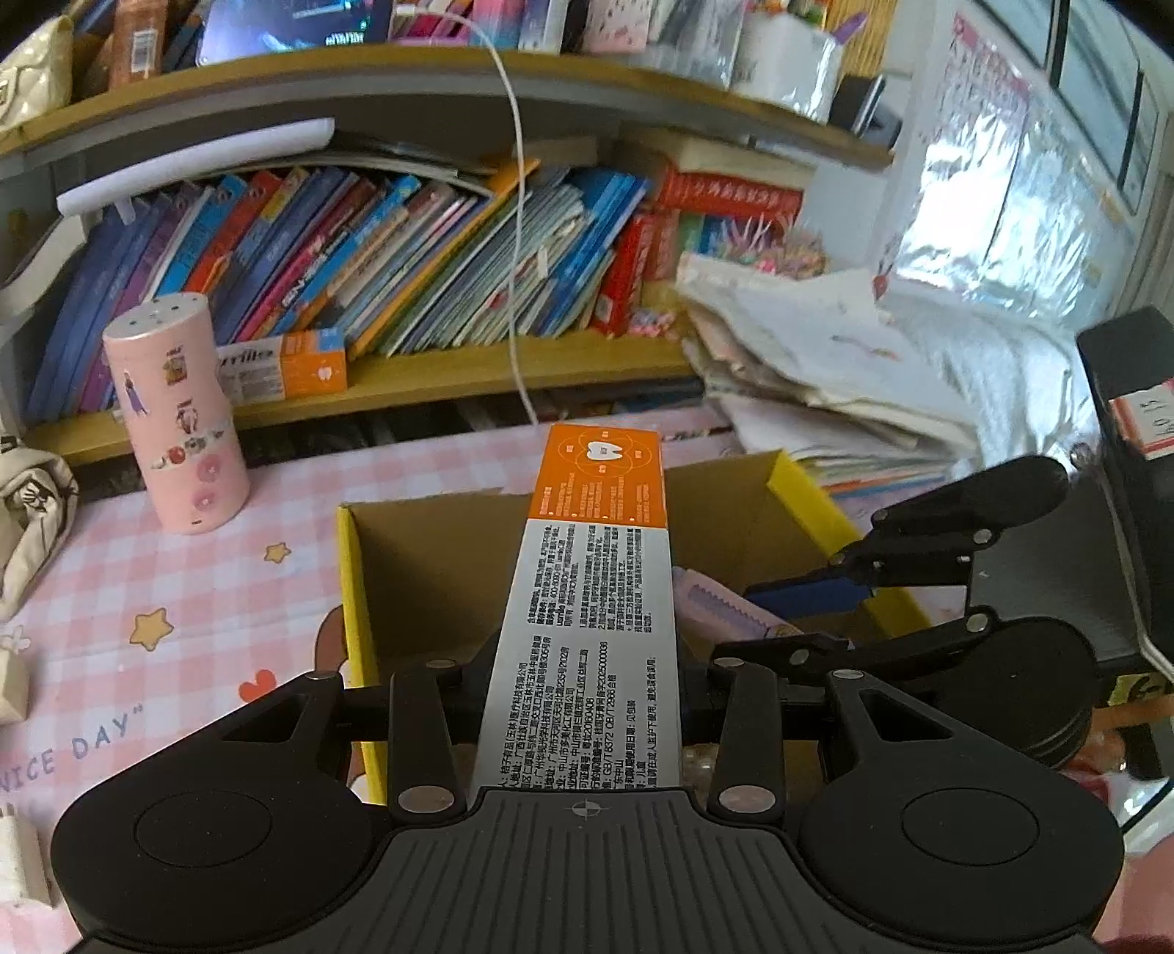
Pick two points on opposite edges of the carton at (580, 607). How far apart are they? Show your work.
Actual size: about 3.8 cm
Opposite edges: (505, 607), (673, 607)
Apparent size = 673 - 505 = 168 px
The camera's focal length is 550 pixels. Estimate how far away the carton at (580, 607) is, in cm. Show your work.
Distance = focal length * actual size / apparent size = 550 * 3.8 / 168 = 12.4 cm
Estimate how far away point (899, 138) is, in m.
0.458
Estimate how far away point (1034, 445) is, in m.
1.148
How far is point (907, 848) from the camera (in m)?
0.045
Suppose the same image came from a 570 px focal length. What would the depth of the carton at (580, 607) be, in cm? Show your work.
Distance = focal length * actual size / apparent size = 570 * 3.8 / 168 = 12.9 cm
